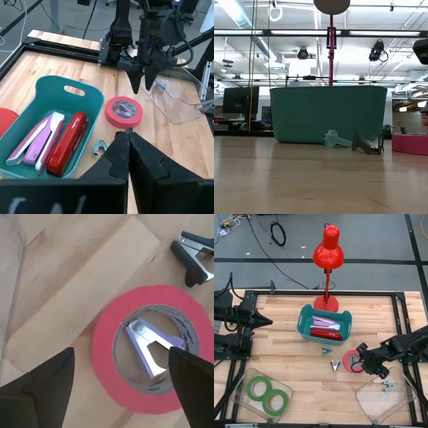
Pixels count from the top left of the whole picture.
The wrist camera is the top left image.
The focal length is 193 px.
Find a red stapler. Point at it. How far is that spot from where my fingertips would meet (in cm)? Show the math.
Where the fingertips would meet: at (129, 142), depth ~ 11.0 cm
Red stapler: at (68, 142), depth ~ 45.1 cm
Forward = object depth - fingertip depth = 45.1 - 11.0 = 34.1 cm
Right of the fingertips ~ -11.1 cm
Down from the fingertips ~ 6.1 cm
Distance = sqrt(forward**2 + right**2 + down**2) = sqrt(34.1**2 + (-11.1)**2 + 6.1**2) = 36.4 cm
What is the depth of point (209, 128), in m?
0.65
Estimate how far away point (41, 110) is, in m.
0.53
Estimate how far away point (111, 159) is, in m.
0.07
